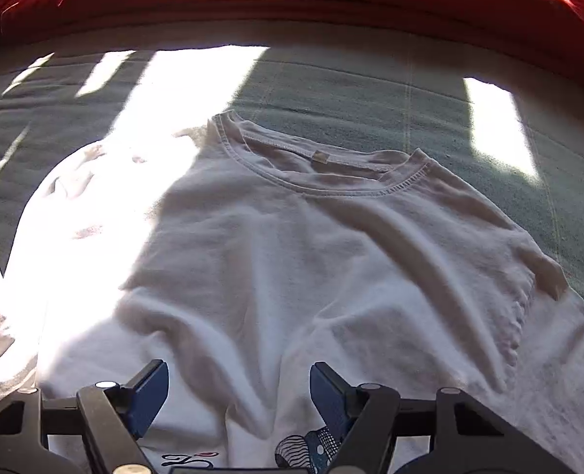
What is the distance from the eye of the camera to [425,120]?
1.194ft

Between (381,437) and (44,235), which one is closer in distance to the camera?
(381,437)

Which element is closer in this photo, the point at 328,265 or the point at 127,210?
the point at 328,265

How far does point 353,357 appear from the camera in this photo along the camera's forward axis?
222 mm

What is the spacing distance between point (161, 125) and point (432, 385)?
1.190ft

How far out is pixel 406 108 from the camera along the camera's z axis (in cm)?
37.4

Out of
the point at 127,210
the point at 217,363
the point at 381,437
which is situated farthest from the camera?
the point at 127,210

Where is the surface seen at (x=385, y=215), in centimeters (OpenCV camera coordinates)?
(7.4, -1.8, 28.3)

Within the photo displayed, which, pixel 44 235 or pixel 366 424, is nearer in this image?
pixel 366 424

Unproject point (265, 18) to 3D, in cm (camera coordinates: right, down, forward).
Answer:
(-3.0, -36.3, 52.6)

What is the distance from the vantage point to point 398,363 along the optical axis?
21.8 cm

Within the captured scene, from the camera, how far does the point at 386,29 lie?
494 millimetres

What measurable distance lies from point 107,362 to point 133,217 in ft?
0.430

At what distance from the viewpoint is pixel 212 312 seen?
0.246 meters

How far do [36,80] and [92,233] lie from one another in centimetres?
46.1

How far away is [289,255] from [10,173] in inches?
14.91

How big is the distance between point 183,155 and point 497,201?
0.985 ft

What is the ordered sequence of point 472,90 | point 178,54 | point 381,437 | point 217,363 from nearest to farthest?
point 381,437
point 217,363
point 472,90
point 178,54

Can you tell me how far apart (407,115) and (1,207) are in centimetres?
46.8

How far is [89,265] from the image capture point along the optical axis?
0.272 m

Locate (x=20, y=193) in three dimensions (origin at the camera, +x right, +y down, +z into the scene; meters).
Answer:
(-0.308, -0.062, 0.336)

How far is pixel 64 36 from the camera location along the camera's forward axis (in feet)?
2.023

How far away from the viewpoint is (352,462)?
0.058 meters
